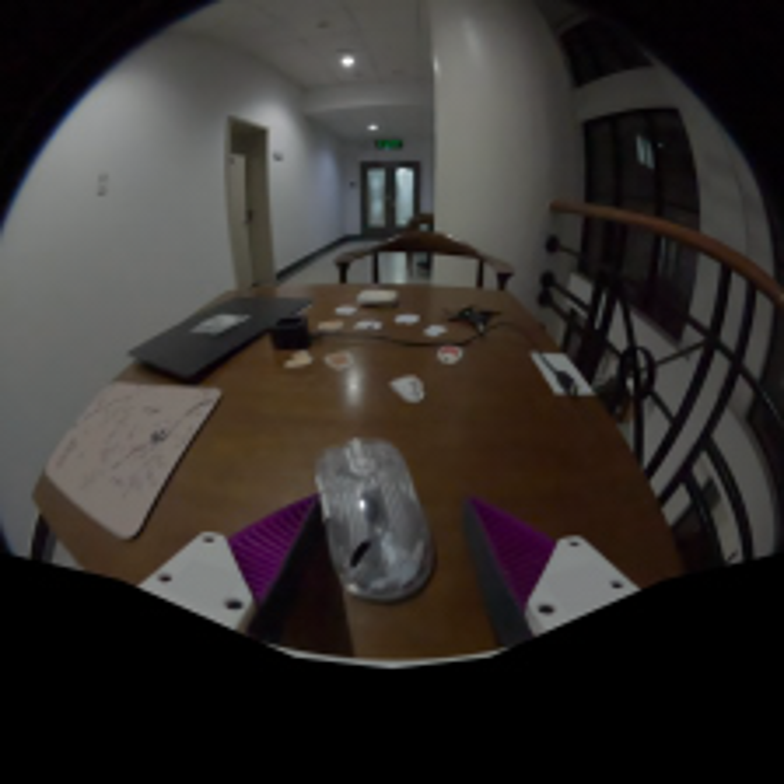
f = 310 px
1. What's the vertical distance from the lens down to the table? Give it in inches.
7.3
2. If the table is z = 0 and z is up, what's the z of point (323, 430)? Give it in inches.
0.0
